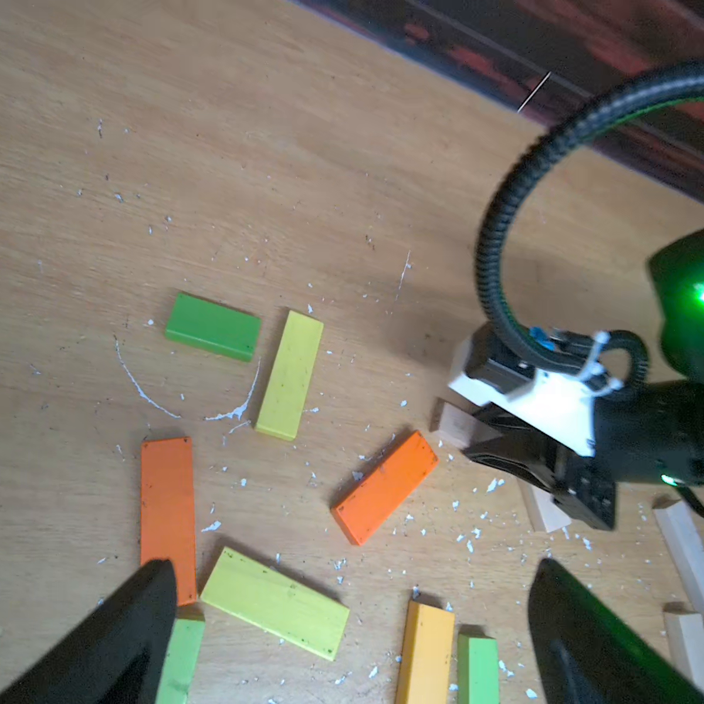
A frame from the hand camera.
Operator: I need the distance between the fingertips and the yellow-green block at pixel (249, 590). In cm, please. Tell me briefly.
Robot: Estimated at 16.9 cm.
Operator: how much do we shift the wrist sideways to center the fingers on the orange block at pixel (394, 480)
In cm, please. Reply in plain English.
Robot: Roughly 3.8 cm to the right for the orange block at pixel (394, 480).
Operator: How far laterally do the gripper fingers have to travel to be aligned with the green block at pixel (206, 326), in cm? Tell me briefly.
Robot: Close to 9.5 cm to the left.
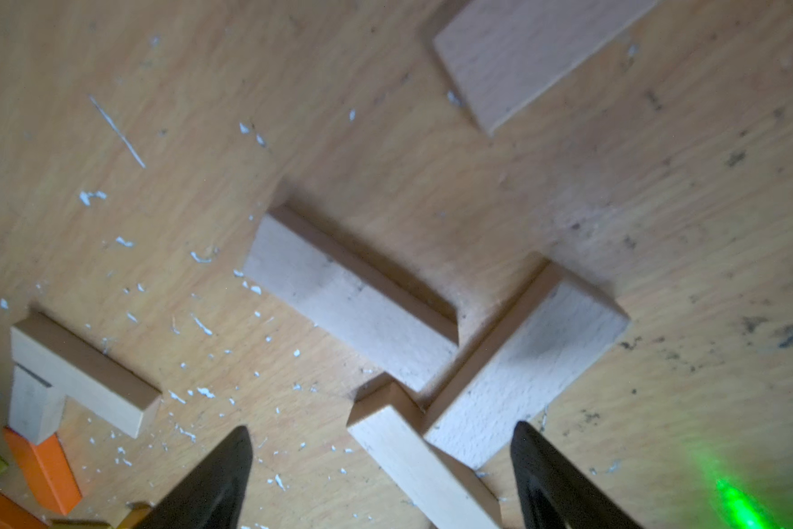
Operator: I need the distance between the fingertips and the plain plank at pixel (509, 46). In cm, please. Tell me briefly.
Robot: Estimated at 11.3 cm.
Operator: how much do we shift the wrist sideways to center the fingers on the plain wooden block at pixel (299, 263)
In cm, please. Reply in plain English.
Robot: Roughly 2.9 cm to the left for the plain wooden block at pixel (299, 263).
Operator: How far laterally do the gripper fingers have to travel to be aligned with the orange block at pixel (43, 464), in cm? Tell me briefly.
Robot: Close to 25.7 cm to the left.
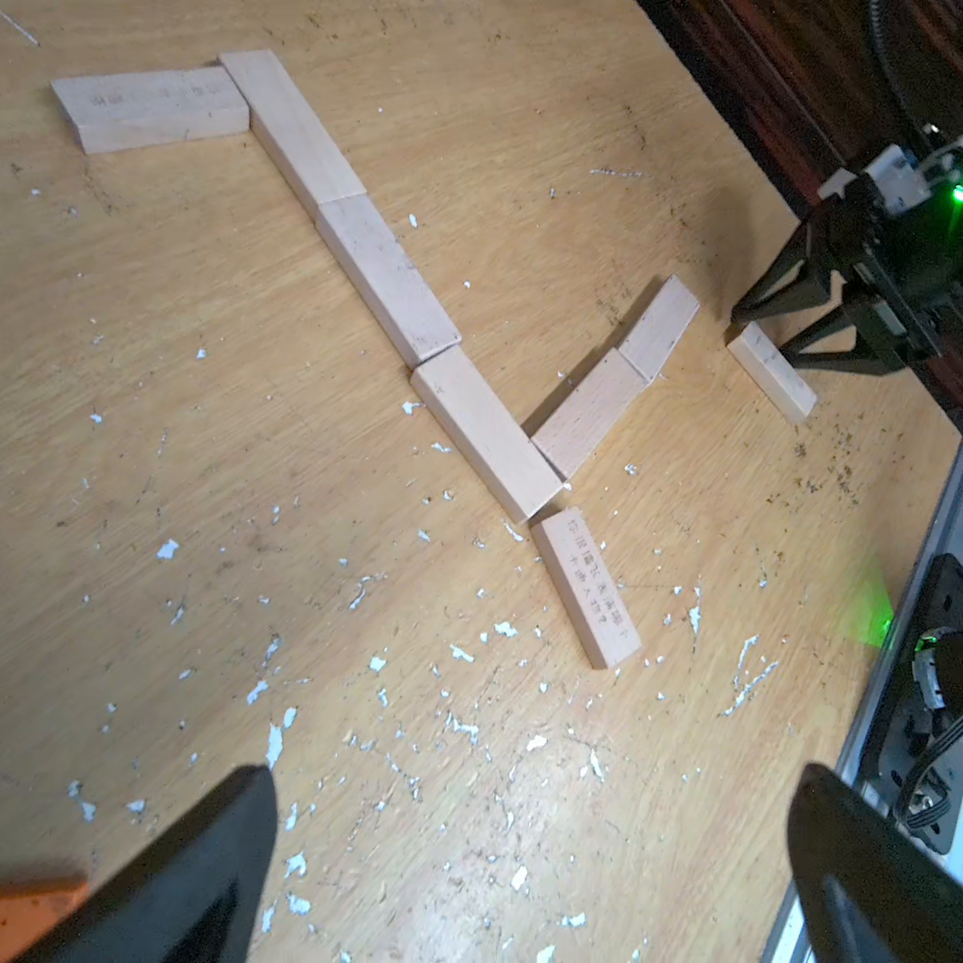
Operator: I need the distance between the fingertips and the pale block at pixel (478, 423). In cm, please. Tell me briefly.
Robot: Estimated at 19.7 cm.
Operator: how much do we shift the wrist sideways to center the fingers on the plain plank at pixel (124, 111)
In cm, please. Reply in plain English.
Robot: Roughly 17.8 cm to the left for the plain plank at pixel (124, 111).
Operator: How far laterally do the gripper fingers have to travel to be aligned with the orange block at pixel (2, 917), in cm? Tell me briefly.
Robot: Close to 14.8 cm to the left.
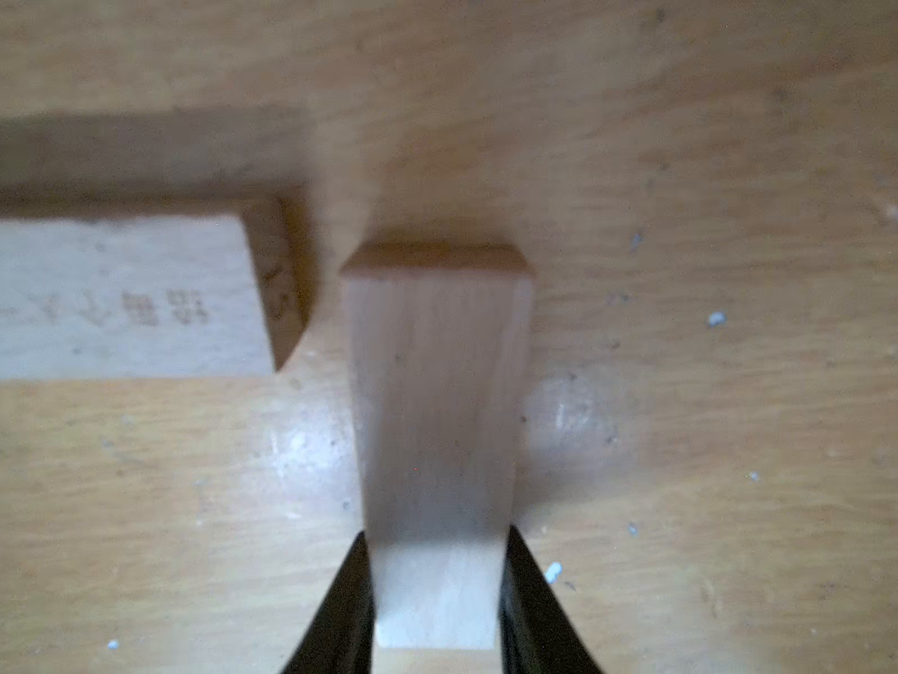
Operator: I need the distance between the fingertips and the plain wooden block at pixel (136, 291). In cm, please. Tell me briefly.
Robot: Estimated at 8.2 cm.
